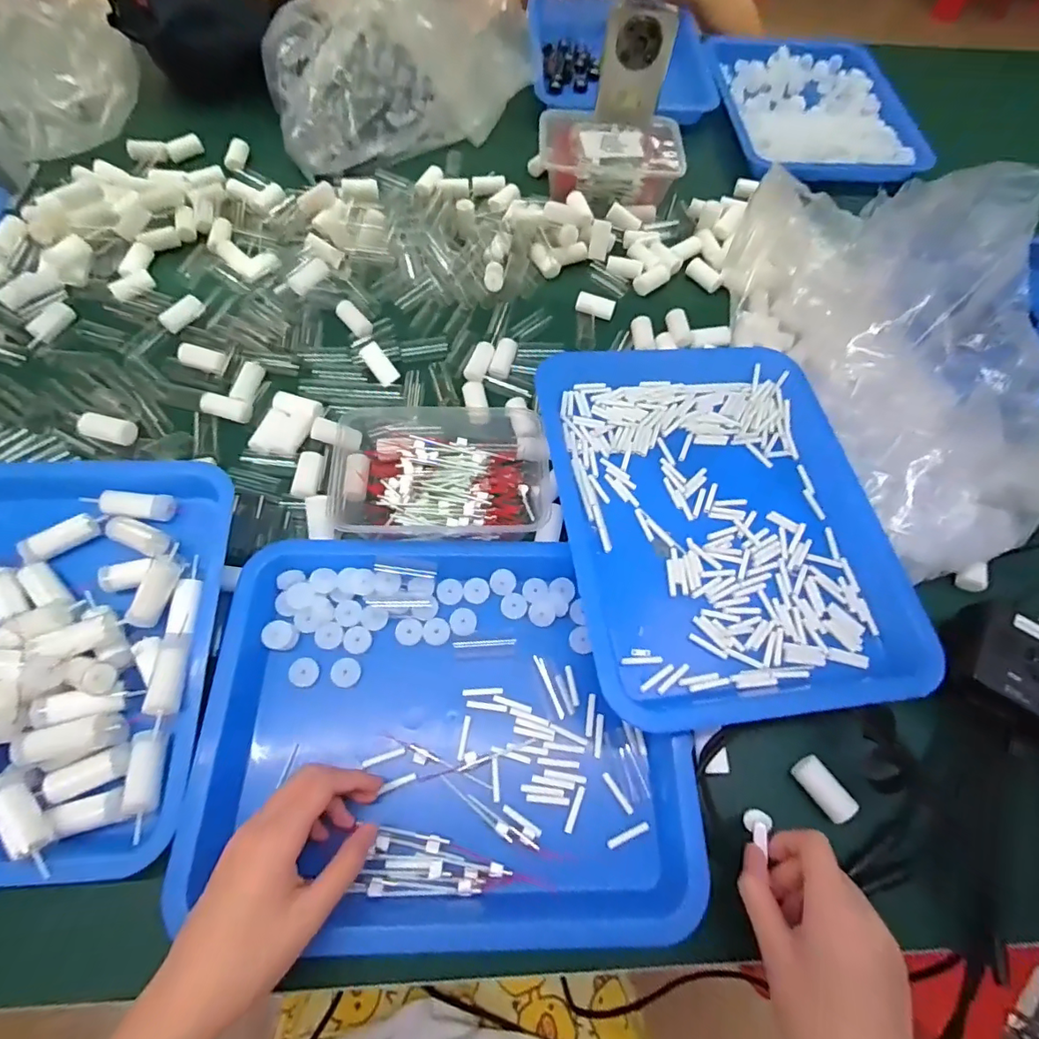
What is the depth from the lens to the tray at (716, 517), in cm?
45.7
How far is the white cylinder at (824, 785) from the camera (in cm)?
37.9
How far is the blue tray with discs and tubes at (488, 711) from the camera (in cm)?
38.2
